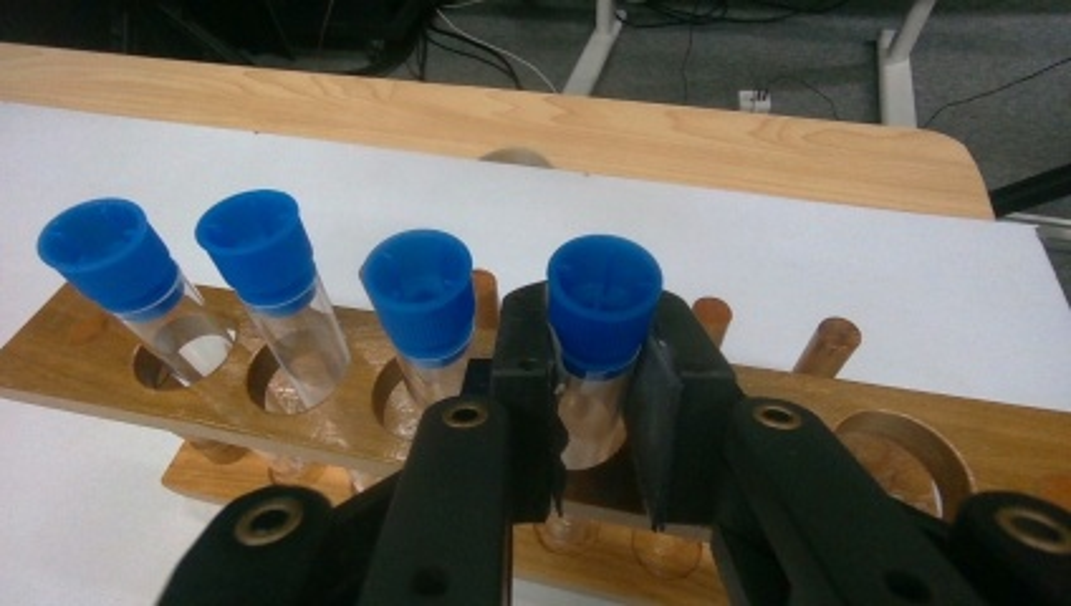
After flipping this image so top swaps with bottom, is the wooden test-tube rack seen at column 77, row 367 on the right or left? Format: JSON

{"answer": "left"}

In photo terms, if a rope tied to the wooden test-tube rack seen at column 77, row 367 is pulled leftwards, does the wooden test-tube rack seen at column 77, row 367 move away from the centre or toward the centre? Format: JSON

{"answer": "away from the centre"}

